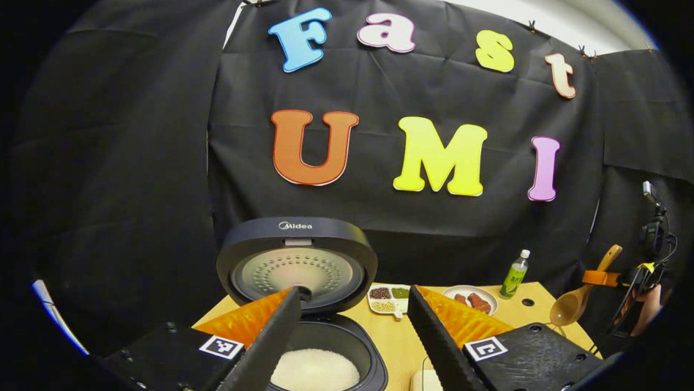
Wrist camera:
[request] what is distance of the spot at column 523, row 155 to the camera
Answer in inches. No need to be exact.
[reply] 27 inches
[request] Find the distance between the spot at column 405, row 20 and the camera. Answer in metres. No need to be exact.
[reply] 0.66 metres
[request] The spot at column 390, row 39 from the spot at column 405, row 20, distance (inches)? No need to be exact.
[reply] 6 inches
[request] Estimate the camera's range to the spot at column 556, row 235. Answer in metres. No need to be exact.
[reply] 0.63 metres
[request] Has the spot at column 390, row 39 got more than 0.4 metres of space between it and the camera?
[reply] Yep
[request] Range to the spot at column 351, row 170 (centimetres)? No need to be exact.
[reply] 78 centimetres
